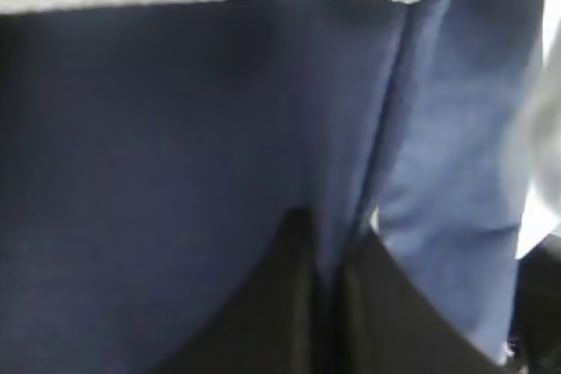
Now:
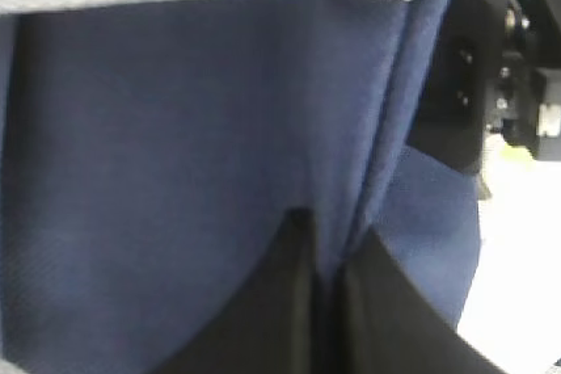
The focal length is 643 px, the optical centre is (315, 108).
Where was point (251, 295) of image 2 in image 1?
on the gripper
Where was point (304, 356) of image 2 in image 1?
on the gripper
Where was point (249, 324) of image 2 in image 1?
on the gripper
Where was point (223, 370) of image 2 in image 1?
on the gripper
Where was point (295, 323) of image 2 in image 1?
on the gripper
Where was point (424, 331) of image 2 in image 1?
on the gripper
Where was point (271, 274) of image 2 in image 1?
on the gripper
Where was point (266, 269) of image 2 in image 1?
on the gripper
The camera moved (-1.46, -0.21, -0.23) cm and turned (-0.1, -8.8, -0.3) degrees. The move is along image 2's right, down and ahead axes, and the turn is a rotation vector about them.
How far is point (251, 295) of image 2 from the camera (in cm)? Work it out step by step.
Same point in image 1: it moves with the camera, so can't triangulate
Depth ≈ 8.5 cm
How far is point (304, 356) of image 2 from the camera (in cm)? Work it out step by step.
Same point in image 1: it moves with the camera, so can't triangulate
Depth ≈ 7.3 cm
